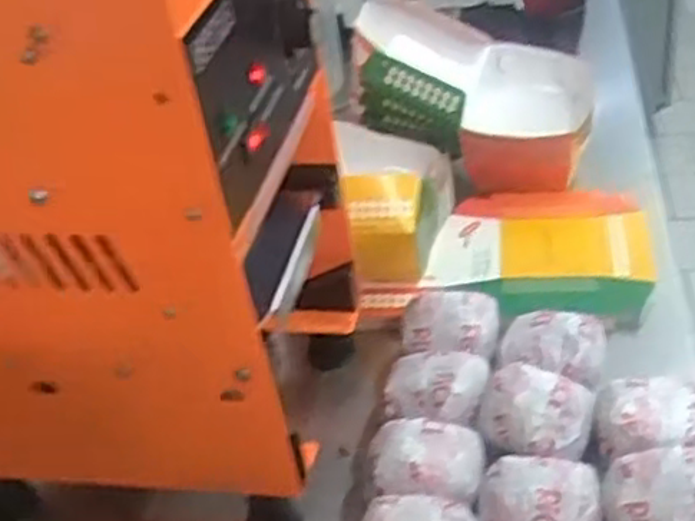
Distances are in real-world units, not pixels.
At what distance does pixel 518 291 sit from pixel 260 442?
305 millimetres

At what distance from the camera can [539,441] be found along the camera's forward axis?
64.2 centimetres

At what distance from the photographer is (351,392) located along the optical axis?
0.793m

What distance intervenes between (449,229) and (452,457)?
0.297 metres

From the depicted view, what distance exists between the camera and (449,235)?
0.874 meters

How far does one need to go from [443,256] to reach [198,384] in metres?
0.341

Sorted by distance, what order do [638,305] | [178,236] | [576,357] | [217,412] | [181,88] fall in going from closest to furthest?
[181,88] < [178,236] < [217,412] < [576,357] < [638,305]

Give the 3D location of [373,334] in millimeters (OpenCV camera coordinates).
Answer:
(23, 64, 811)

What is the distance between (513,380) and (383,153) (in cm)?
32.1

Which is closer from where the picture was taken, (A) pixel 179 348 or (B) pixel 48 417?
(A) pixel 179 348

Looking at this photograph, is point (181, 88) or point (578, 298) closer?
point (181, 88)

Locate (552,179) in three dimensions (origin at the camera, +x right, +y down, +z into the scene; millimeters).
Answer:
(204, -81, 923)

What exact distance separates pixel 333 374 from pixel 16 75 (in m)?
0.407

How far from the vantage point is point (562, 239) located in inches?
34.30

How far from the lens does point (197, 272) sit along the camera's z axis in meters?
0.518

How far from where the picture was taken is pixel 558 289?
2.595 feet

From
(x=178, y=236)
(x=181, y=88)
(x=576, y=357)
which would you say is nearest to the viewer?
(x=181, y=88)

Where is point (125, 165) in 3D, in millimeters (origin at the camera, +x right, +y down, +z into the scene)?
(-109, -47, 479)

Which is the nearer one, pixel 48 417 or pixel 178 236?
pixel 178 236

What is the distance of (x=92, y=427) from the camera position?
615mm

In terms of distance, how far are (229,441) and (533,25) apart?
63.2cm

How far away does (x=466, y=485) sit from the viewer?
0.626 metres

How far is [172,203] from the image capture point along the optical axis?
490 mm
